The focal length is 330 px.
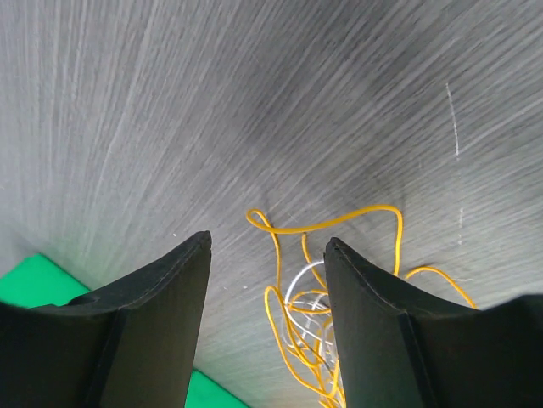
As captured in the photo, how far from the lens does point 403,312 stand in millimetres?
66

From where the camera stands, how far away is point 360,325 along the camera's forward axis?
9.2 centimetres

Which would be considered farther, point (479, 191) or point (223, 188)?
point (223, 188)

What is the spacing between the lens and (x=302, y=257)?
0.196 m

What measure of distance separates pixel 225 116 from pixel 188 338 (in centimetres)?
9.8

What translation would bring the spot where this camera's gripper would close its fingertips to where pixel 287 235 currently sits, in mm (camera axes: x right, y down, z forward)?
(11, 0, 40)

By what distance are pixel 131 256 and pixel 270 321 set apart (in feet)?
0.445

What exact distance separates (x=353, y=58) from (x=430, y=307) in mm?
87

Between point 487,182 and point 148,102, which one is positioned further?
point 148,102

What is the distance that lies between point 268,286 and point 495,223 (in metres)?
0.143

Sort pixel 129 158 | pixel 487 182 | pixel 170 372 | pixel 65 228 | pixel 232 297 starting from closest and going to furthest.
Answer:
pixel 170 372 → pixel 487 182 → pixel 129 158 → pixel 232 297 → pixel 65 228

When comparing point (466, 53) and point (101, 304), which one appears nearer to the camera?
point (101, 304)

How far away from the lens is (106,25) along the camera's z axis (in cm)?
15.4

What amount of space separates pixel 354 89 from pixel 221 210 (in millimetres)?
109

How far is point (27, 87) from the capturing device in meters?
0.209

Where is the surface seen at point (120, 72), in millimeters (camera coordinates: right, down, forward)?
(-78, -67, 168)

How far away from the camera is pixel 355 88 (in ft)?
0.407

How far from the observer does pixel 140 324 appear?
0.073 m

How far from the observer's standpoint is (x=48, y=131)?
0.752 feet

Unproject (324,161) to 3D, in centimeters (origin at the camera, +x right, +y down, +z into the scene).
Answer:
(2.3, -1.9, 14.9)

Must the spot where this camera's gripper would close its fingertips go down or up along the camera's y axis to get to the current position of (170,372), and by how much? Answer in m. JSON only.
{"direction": "down", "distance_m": 0.030}

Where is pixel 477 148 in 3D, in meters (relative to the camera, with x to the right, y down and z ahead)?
(0.073, -0.020, 0.118)

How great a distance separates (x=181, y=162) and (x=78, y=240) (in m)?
0.203

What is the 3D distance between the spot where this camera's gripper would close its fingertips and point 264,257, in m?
0.065

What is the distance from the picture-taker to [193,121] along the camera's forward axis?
0.167 metres

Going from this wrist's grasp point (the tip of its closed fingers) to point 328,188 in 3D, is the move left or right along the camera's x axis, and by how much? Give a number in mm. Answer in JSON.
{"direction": "right", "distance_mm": 29}

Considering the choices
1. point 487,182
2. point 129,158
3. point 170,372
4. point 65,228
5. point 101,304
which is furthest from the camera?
point 65,228
